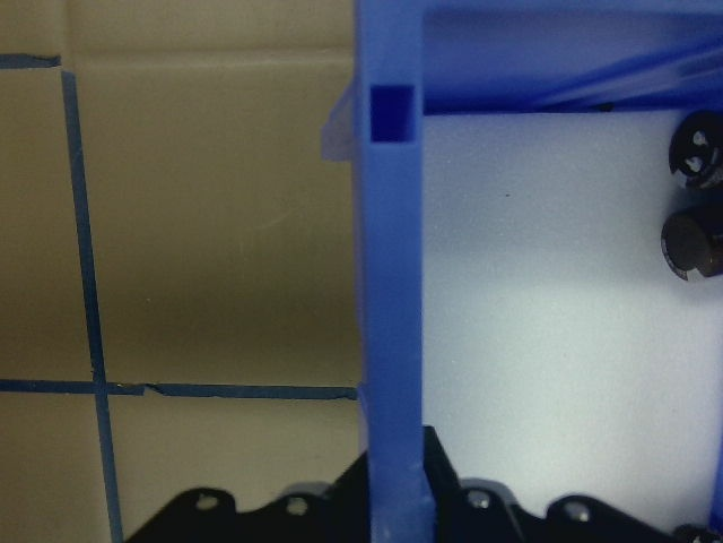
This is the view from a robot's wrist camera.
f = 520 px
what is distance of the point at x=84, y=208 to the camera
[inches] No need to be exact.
approximately 15 in

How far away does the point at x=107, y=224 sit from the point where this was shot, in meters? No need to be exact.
approximately 0.38 m

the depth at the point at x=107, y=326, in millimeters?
approximately 390 mm

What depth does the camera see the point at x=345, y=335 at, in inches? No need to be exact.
approximately 15 in

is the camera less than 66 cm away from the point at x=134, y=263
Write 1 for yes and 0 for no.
1

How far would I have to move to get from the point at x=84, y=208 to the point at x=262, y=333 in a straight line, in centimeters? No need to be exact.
approximately 16 cm

